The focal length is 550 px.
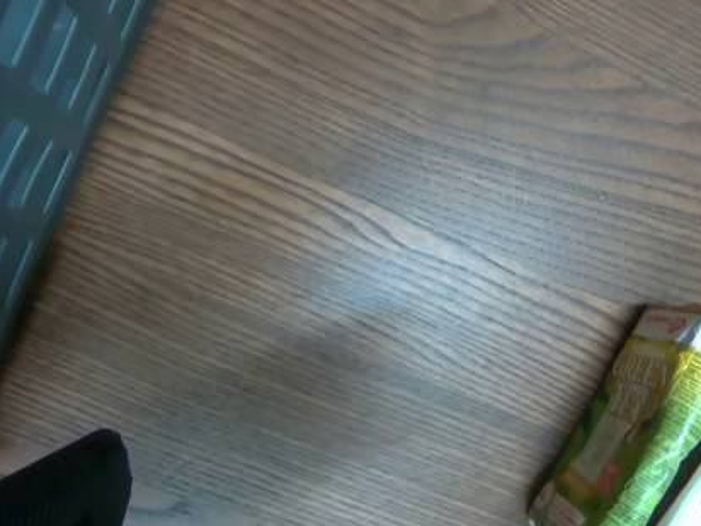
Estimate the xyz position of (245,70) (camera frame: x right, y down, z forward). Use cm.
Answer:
(-4.9, -9.2, 27.2)

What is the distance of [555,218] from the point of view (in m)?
0.280

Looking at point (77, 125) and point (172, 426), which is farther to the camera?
point (172, 426)

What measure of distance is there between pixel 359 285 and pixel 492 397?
89mm

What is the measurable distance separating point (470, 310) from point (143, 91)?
18.8cm

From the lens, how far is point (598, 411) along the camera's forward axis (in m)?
0.268

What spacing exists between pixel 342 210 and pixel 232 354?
8.6 cm

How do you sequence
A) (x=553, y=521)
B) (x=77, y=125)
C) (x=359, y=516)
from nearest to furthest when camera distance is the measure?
(x=77, y=125)
(x=553, y=521)
(x=359, y=516)

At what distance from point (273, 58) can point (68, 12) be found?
0.373 feet

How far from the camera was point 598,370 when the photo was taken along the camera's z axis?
279 mm

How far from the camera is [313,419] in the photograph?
0.269m

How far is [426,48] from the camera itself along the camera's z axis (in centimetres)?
27.8

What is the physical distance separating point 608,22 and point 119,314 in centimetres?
28.9

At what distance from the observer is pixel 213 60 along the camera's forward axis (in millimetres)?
271

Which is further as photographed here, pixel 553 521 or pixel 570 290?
pixel 570 290

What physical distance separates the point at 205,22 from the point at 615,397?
270 mm

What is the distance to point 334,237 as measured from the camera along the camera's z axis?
272 millimetres

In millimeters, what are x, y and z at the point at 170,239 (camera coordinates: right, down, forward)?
(-82, -11, 267)

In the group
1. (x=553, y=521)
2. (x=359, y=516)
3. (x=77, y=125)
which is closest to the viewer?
(x=77, y=125)

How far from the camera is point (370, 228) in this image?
0.896ft

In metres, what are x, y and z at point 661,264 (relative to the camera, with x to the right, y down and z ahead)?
(0.169, 0.001, 0.283)

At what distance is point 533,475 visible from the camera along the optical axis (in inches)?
10.84

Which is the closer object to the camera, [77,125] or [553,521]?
[77,125]
